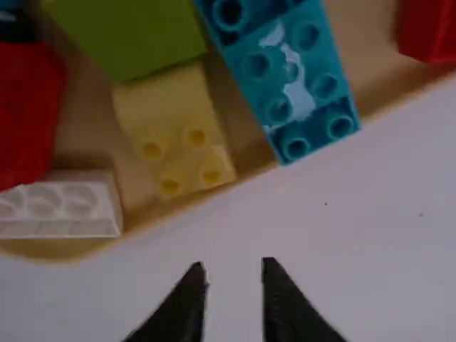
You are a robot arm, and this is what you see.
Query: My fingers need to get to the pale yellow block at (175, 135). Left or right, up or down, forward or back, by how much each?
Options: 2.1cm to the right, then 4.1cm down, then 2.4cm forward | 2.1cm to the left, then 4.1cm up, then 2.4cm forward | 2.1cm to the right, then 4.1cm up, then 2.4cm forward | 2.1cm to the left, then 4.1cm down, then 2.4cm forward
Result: 2.1cm to the left, then 4.1cm up, then 2.4cm forward
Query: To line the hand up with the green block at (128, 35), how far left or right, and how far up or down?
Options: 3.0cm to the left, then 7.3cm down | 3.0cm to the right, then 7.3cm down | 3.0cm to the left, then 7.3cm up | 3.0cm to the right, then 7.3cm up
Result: 3.0cm to the left, then 7.3cm up
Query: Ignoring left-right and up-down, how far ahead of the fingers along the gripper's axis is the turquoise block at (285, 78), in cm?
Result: 2.2cm.
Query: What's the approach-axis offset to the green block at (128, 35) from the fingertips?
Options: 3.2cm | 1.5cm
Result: 1.5cm
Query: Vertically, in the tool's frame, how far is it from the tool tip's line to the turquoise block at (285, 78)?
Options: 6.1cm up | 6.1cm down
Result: 6.1cm up
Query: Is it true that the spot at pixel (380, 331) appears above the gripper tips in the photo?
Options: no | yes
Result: no
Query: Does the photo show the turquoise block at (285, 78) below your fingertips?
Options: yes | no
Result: no
